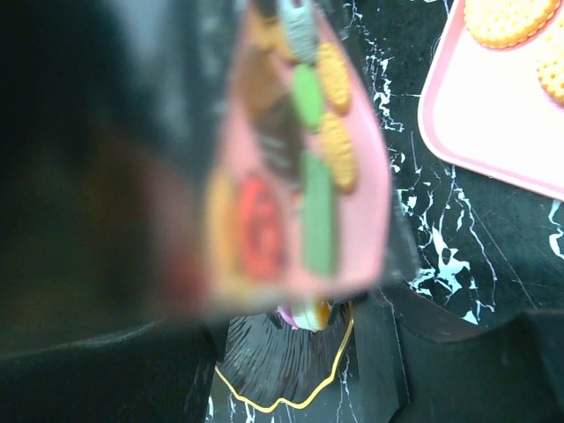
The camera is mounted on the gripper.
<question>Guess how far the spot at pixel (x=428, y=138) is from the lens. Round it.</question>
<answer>22cm</answer>
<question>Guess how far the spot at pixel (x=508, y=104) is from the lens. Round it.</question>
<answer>19cm</answer>
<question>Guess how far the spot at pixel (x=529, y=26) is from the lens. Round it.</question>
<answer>18cm</answer>
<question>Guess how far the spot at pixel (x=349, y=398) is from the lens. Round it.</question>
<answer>27cm</answer>
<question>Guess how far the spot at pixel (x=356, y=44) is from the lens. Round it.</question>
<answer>29cm</answer>
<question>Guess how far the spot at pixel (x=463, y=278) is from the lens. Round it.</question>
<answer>21cm</answer>
